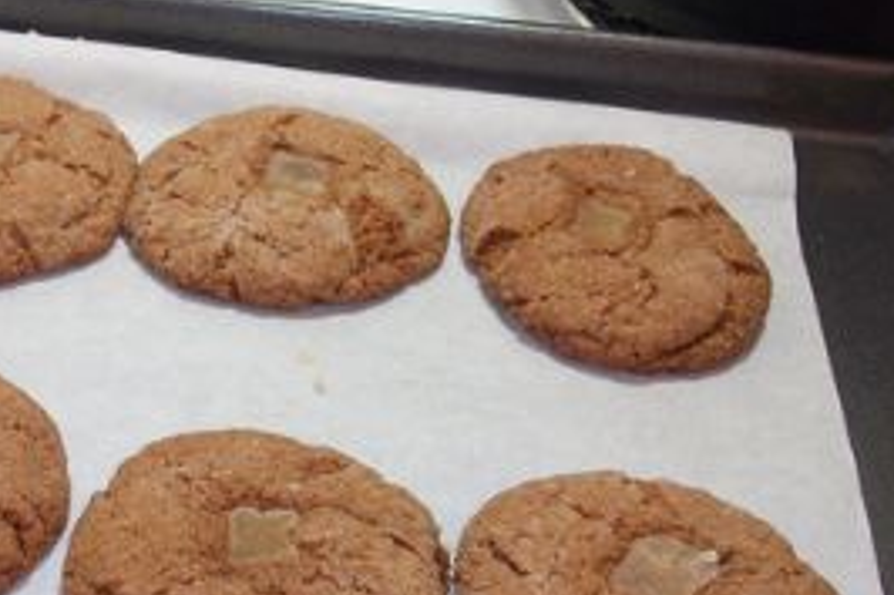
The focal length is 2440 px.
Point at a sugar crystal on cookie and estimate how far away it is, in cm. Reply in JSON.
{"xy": [663, 573], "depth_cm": 51.5}
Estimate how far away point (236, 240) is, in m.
0.577
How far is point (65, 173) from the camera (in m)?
0.588
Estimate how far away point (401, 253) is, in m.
0.579
